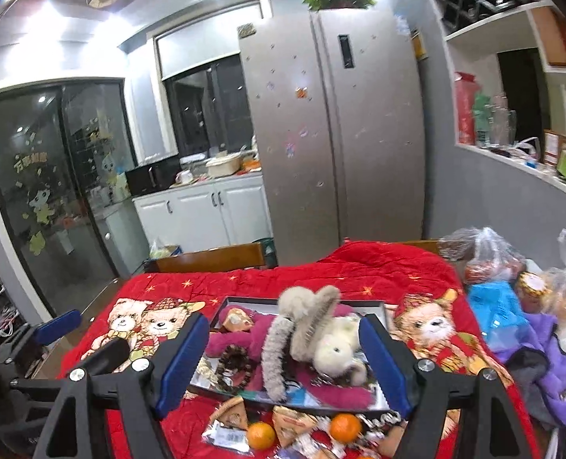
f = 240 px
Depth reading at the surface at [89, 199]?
approx. 1.53 m
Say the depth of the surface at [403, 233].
approx. 1.29 m
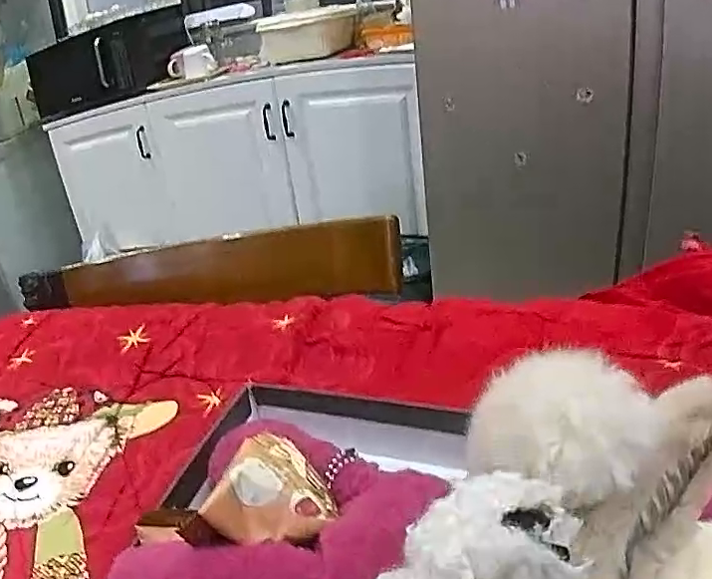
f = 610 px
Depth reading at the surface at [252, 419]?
approx. 0.33 m
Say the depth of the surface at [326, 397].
approx. 0.31 m
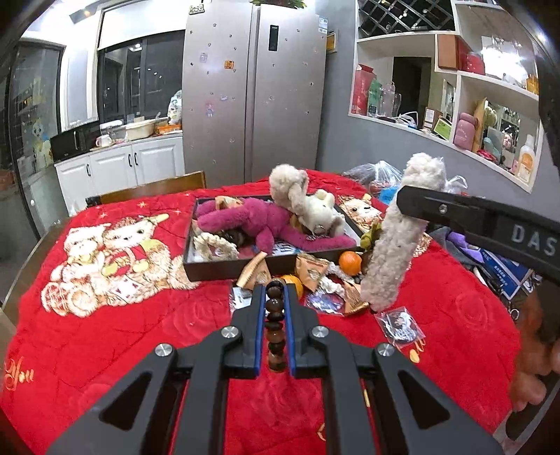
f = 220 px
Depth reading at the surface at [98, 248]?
approx. 0.34 m
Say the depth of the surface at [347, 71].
approx. 0.97 m
